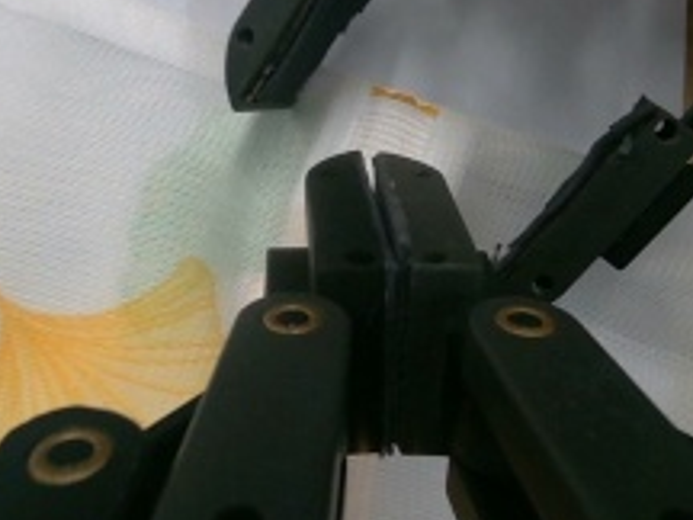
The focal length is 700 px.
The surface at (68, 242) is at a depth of 11.3 centimeters.
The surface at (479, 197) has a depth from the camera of 13.0 centimeters.
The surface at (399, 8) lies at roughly 14.7 centimeters from the camera.
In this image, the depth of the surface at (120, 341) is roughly 10.8 centimeters.
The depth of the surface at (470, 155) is 13.1 centimeters.
